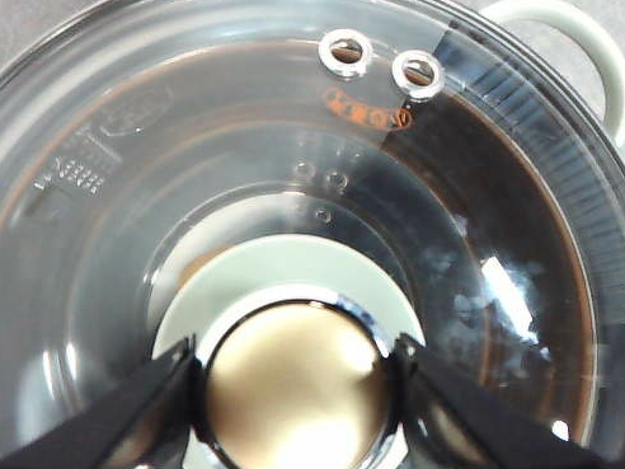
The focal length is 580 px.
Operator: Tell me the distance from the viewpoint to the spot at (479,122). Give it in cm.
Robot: 19.8 cm.
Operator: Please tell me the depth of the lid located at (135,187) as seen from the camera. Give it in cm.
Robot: 21.8 cm.
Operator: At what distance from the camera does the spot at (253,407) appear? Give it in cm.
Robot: 9.5 cm.
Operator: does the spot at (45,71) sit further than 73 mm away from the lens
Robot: Yep.
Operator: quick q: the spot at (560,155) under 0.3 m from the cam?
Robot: Yep.
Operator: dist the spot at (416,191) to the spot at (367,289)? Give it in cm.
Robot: 7.3 cm.
